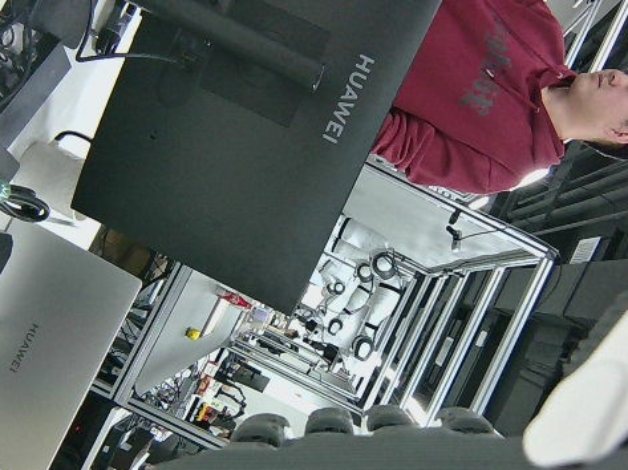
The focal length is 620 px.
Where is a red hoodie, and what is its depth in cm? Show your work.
Pixel: (468, 128)
Endpoints: (449, 188), (539, 0)
Apparent size = sqrt((539 - 449)^2 + (188 - 0)^2) = 208 px
Actual size ≈ 48.5 cm
Depth = focal length * actual size / apparent size = 620 * 48.5 / 208 = 144.6 cm
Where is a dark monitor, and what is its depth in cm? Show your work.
Pixel: (222, 165)
Endpoints: (146, 17), (379, 126)
Apparent size = sqrt((379 - 146)^2 + (126 - 17)^2) = 257 px
Actual size ≈ 31.1 cm
Depth = focal length * actual size / apparent size = 620 * 31.1 / 257 = 75.0 cm
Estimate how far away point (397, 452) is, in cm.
11.1
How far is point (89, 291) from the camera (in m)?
0.833
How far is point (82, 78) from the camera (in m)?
0.877
